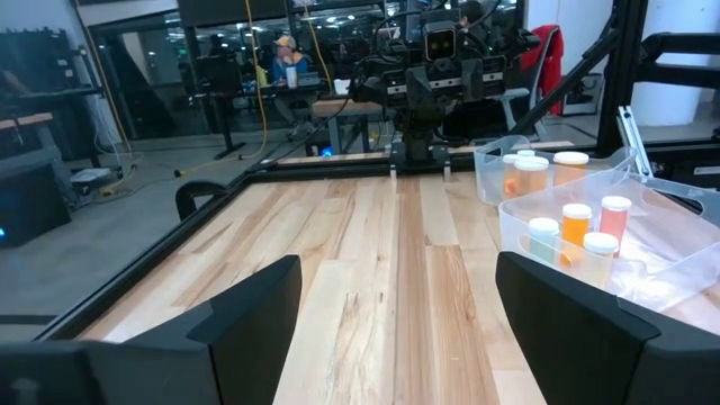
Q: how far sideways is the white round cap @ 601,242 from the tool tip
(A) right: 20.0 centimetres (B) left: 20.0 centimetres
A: (A) right: 20.0 centimetres
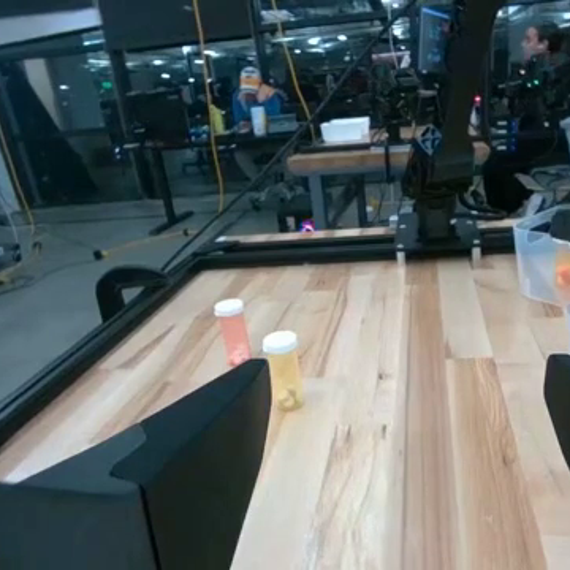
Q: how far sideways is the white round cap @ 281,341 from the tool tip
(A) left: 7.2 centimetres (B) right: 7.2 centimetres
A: (A) left: 7.2 centimetres
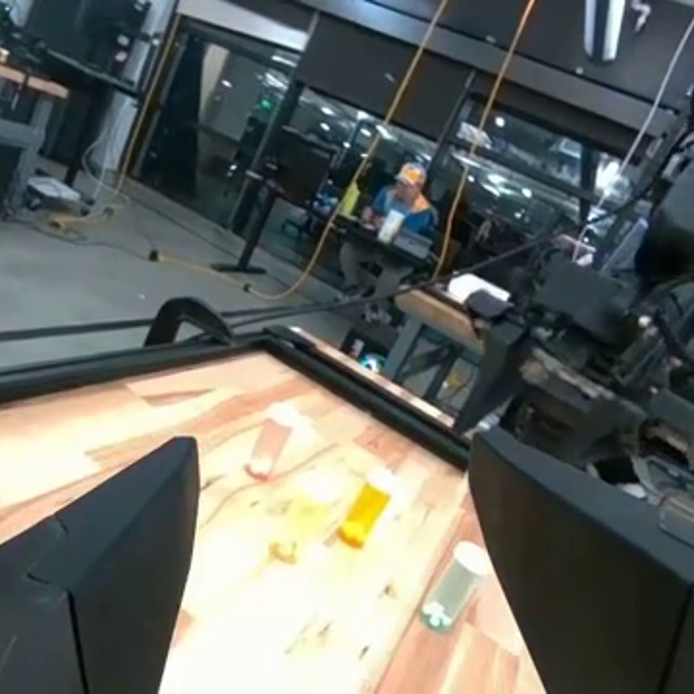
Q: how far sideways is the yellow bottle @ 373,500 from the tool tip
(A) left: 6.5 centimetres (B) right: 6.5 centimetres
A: (B) right: 6.5 centimetres
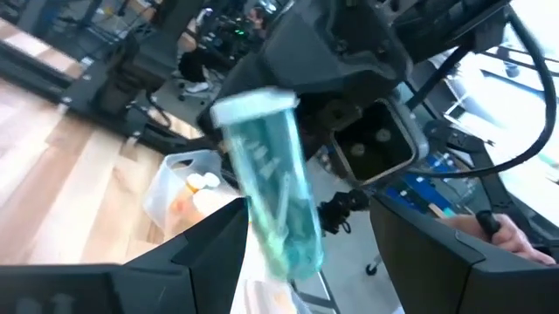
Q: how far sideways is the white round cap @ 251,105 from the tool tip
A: Left: 1.9 centimetres.
